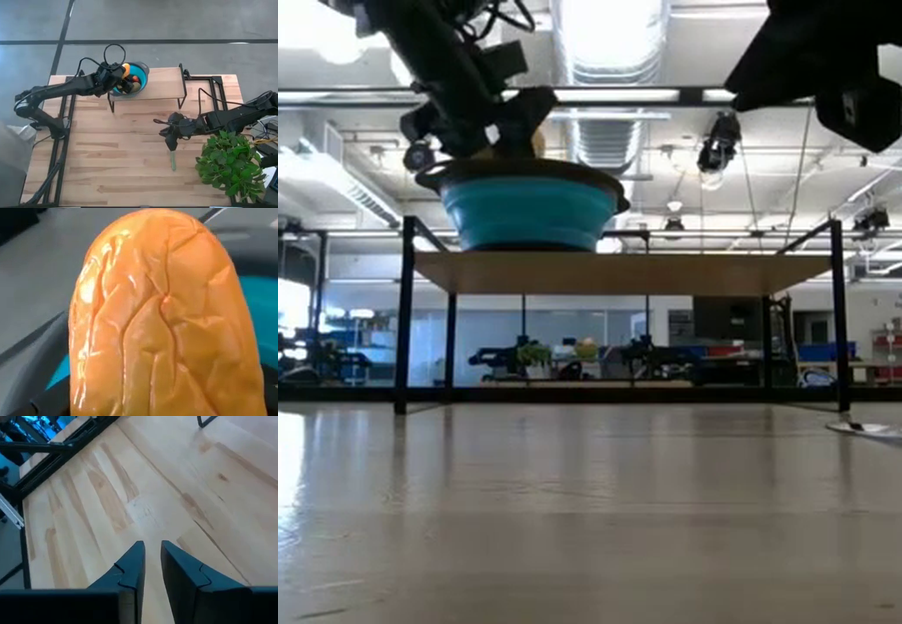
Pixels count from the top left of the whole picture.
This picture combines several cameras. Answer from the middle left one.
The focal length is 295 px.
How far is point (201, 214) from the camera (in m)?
1.965
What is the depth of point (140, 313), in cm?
7.1
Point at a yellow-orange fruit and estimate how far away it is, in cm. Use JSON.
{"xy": [167, 342], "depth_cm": 6.8}
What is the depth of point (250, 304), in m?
0.179
